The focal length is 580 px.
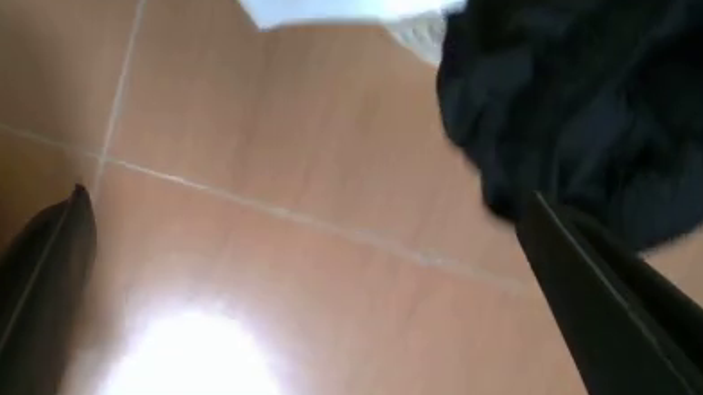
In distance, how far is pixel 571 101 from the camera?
1.066ft

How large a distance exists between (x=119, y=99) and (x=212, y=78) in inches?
4.40

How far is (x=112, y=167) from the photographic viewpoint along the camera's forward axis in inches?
26.14

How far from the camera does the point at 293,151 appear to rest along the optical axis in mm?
681

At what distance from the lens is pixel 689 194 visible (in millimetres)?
353

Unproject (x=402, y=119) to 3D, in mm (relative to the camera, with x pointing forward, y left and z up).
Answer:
(687, -56, 87)

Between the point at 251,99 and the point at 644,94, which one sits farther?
the point at 251,99

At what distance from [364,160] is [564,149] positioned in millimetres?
366

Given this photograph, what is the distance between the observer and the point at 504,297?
738mm

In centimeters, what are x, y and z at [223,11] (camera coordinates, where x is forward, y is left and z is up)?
(64.6, 14.3, 20.5)

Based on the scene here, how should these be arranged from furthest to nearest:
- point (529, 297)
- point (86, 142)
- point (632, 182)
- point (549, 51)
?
point (529, 297) > point (86, 142) > point (632, 182) > point (549, 51)

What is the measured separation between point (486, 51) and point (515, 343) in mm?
508

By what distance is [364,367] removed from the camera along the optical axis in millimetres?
738

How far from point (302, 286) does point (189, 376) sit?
0.191 metres

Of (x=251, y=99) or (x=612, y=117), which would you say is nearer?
(x=612, y=117)

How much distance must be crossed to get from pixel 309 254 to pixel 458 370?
0.244 meters

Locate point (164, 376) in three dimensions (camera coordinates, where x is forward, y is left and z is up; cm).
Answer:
(71.4, 24.2, -23.2)

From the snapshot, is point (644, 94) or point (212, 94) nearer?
point (644, 94)

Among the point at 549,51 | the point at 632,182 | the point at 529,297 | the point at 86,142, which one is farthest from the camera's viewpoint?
the point at 529,297

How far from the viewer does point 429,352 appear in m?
0.743

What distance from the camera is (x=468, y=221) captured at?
0.716m

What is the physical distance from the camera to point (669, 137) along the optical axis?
1.147ft

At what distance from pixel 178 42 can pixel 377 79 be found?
22.8 cm
